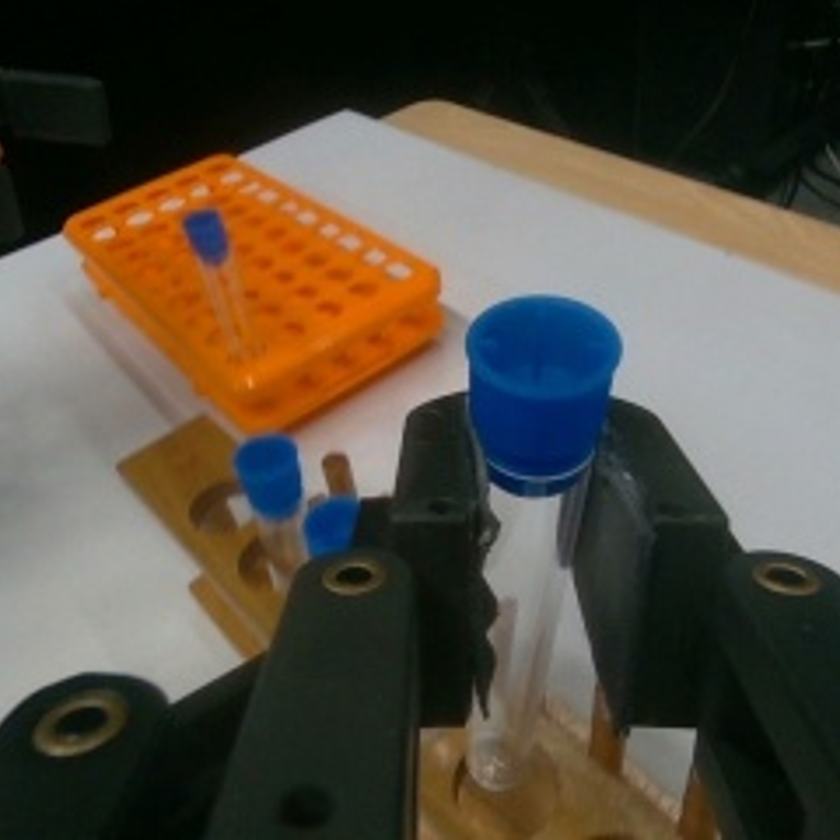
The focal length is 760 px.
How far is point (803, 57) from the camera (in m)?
1.610
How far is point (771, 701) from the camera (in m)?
0.057
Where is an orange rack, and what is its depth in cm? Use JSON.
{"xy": [341, 288], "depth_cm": 38.5}
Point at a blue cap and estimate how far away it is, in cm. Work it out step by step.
Position in the image: (540, 341)
Edge pixels: (541, 295), (551, 477)
Apparent size = √((551 − 541)² + (477 − 295)²) = 182 px
Actual size ≈ 1.8 cm
Depth = focal length × actual size / apparent size = 760 × 1.8 / 182 = 7.5 cm
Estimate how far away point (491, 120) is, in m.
0.684
